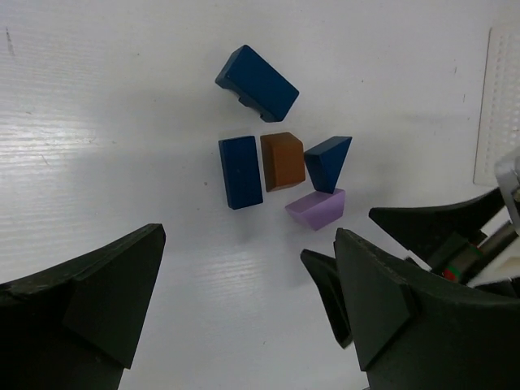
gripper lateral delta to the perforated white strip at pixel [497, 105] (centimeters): right by 30.0
